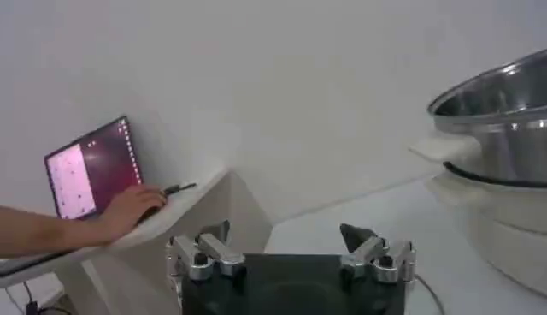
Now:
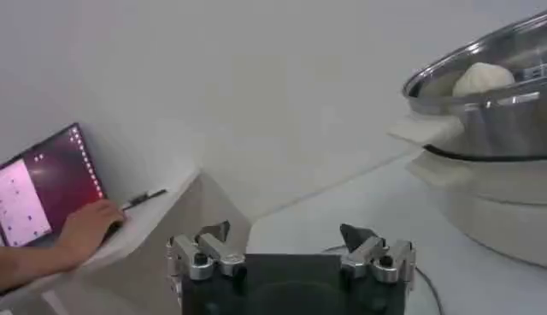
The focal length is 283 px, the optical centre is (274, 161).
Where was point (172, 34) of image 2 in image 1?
[216, 41]
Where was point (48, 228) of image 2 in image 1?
[93, 207]
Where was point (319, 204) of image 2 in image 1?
[340, 213]
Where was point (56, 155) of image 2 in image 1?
[106, 143]
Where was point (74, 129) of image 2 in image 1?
[123, 121]
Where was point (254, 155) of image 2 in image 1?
[281, 159]
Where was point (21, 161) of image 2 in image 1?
[78, 146]
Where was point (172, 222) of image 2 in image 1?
[199, 214]
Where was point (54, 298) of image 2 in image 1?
[91, 267]
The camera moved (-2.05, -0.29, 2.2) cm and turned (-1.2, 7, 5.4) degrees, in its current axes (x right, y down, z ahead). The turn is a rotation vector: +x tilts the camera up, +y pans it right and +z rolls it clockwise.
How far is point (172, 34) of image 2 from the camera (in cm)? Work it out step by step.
Match in image 1: (216, 41)
Lens distortion: small
Corrected for the turn = (216, 41) rotated by (1.2, -7, -5.4) degrees = (166, 37)
Parallax in x = 166 - 172 = -6 px, too small to triangulate
Depth: about 62.9 cm
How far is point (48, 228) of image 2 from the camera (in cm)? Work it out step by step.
Match in image 1: (93, 207)
Lens distortion: small
Corrected for the turn = (93, 207) rotated by (1.2, -7, -5.4) degrees = (46, 225)
Parallax in y = 225 - 228 = -3 px, too small to triangulate
Depth: about 73.0 cm
